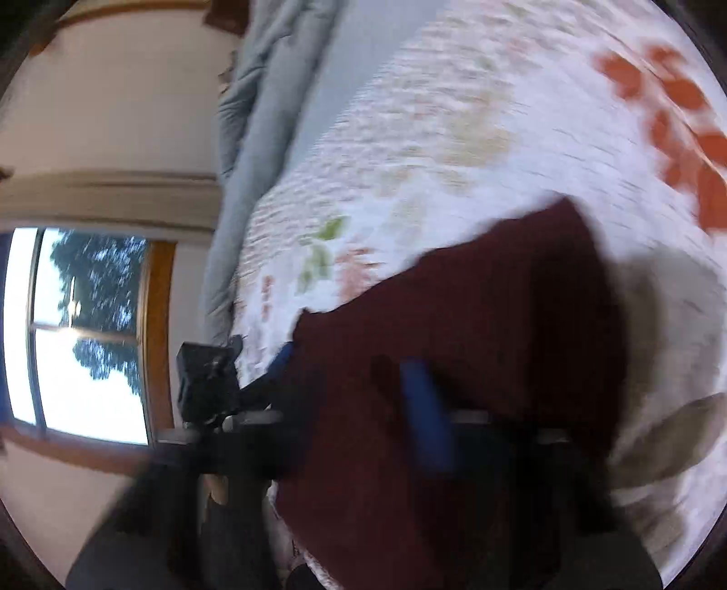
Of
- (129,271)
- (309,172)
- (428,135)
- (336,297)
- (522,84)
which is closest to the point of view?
(522,84)

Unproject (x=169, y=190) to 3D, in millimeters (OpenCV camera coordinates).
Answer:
(-974, -521, 1039)

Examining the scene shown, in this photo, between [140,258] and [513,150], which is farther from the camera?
[140,258]

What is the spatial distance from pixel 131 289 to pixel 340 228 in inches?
56.80

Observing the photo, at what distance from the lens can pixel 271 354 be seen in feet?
1.571

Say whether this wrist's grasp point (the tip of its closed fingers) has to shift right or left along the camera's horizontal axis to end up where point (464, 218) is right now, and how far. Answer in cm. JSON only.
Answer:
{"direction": "right", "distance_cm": 6.3}

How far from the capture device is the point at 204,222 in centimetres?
115.1

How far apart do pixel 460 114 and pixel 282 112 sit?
0.517m

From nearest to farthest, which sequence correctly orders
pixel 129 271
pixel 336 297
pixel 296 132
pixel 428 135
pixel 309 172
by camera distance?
1. pixel 428 135
2. pixel 336 297
3. pixel 309 172
4. pixel 296 132
5. pixel 129 271

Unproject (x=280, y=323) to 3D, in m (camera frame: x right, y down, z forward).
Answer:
(-0.150, 0.046, 0.461)

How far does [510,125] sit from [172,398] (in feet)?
5.574

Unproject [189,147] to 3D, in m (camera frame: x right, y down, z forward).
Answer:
(-1.006, -0.843, 1.159)

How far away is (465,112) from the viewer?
0.548 ft

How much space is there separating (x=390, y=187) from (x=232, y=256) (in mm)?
558

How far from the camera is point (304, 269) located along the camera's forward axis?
404 mm

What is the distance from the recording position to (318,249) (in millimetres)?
369

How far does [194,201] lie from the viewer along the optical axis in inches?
43.79

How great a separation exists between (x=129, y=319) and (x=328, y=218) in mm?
1450

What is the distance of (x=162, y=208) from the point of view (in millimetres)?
1031

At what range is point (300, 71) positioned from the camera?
18.40 inches

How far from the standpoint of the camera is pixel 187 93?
109.6 centimetres

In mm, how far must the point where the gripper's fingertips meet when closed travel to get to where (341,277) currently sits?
197

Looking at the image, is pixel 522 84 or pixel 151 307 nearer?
pixel 522 84

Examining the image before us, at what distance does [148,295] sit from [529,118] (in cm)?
160.6

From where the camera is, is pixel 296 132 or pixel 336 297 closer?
pixel 336 297

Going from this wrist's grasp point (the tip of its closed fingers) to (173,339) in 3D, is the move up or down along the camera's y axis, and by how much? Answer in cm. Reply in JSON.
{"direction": "down", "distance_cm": 19.0}

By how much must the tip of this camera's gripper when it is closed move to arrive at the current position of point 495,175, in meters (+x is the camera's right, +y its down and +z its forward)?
(0.078, -0.112, 0.019)
